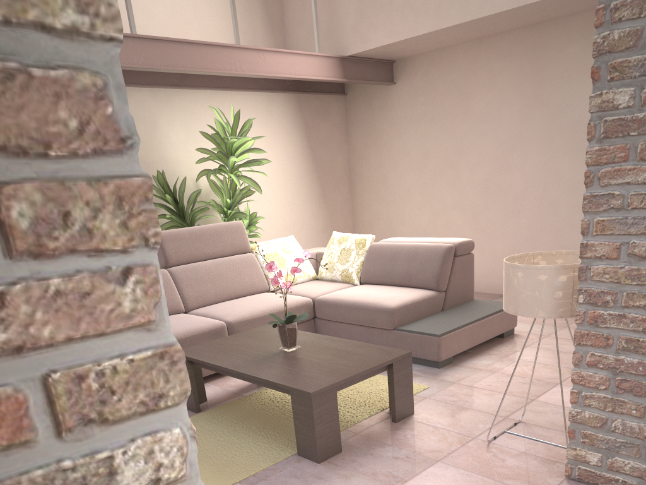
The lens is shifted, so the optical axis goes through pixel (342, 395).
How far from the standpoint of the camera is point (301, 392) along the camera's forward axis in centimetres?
254

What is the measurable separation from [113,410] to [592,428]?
204cm

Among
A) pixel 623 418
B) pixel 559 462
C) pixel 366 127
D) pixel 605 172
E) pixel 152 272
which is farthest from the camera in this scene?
pixel 366 127

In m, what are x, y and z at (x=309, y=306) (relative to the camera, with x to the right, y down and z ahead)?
(-0.25, -0.67, 4.31)

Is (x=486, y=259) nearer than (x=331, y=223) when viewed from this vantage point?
Yes

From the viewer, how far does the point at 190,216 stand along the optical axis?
4.93 metres

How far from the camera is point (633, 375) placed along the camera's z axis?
201cm

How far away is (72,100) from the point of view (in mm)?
429

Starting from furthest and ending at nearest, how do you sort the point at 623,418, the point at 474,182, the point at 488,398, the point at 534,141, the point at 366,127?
the point at 366,127, the point at 474,182, the point at 534,141, the point at 488,398, the point at 623,418

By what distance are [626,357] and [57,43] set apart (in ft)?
6.54

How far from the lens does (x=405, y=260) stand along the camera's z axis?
4340 millimetres

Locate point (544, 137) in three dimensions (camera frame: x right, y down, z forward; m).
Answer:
(1.73, -2.21, 4.90)

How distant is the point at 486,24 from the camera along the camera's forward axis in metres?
4.52

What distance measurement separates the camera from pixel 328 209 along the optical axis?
21.1ft

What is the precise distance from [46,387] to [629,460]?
2.11 m

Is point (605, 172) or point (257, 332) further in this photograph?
point (257, 332)

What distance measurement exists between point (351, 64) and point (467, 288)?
2.61m

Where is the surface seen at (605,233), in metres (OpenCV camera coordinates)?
(0.89, -0.54, 1.92)

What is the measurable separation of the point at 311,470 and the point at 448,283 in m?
2.22

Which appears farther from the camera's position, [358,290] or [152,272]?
[358,290]

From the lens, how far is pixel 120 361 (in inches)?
19.5

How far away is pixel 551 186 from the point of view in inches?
196

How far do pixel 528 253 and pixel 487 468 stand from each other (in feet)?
3.15
